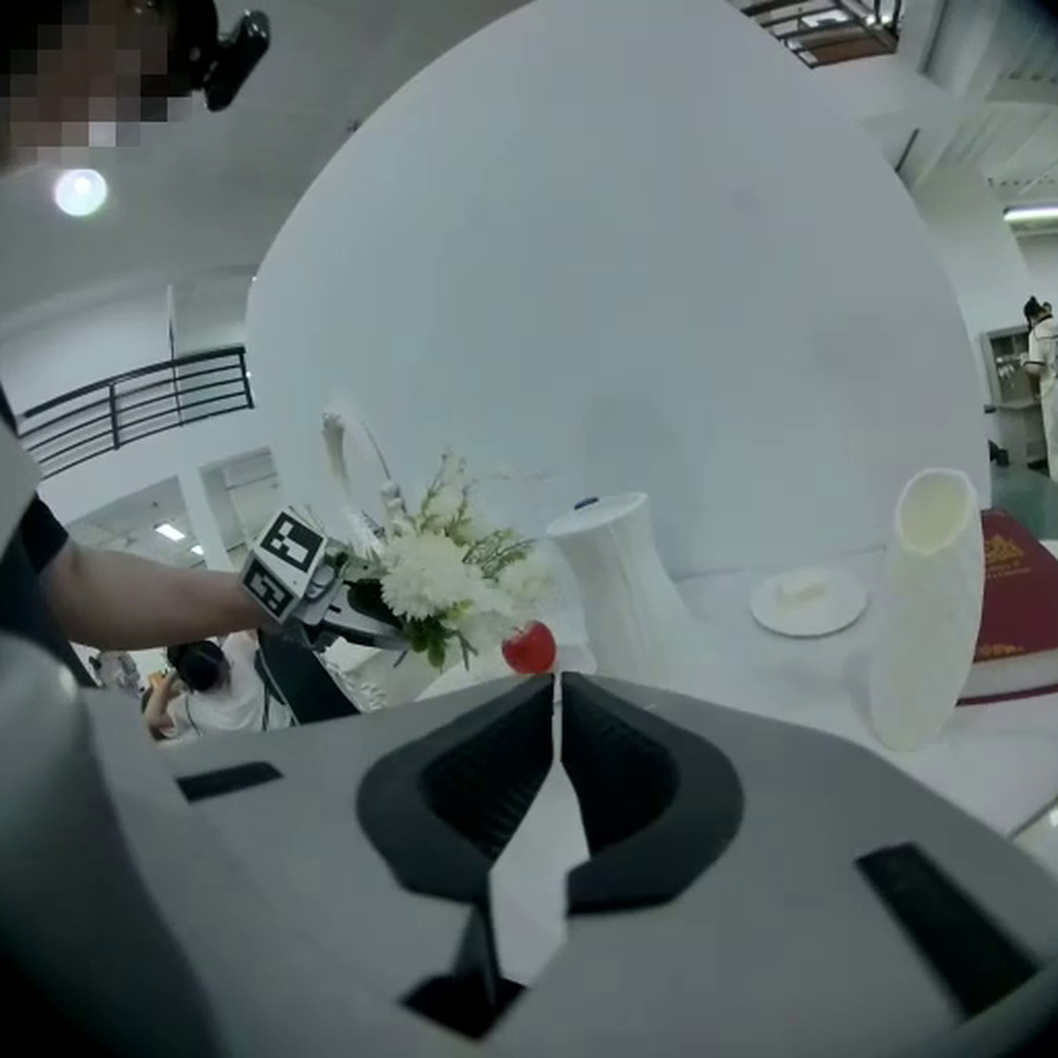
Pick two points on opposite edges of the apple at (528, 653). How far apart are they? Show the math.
Actual span ~ 8.0 cm
Opposite edges: (507, 664), (555, 640)
Apparent span = sqrt((555 - 507)**2 + (664 - 640)**2) = 54 px
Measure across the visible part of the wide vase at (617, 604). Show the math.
Actual span ~ 7.2 cm
Opposite edges: (585, 617), (673, 583)
Apparent span = sqrt((673 - 585)**2 + (617 - 583)**2) = 94 px
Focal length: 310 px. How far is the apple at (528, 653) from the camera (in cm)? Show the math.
Depth = focal length * actual span / apparent span = 310 * 8.0 / 54 = 45.9 cm
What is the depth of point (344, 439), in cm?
119.2
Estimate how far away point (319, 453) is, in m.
1.421
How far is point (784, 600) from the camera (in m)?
0.366
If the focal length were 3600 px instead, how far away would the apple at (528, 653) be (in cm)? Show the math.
Depth = focal length * actual span / apparent span = 3600 * 8.0 / 54 = 533.3 cm
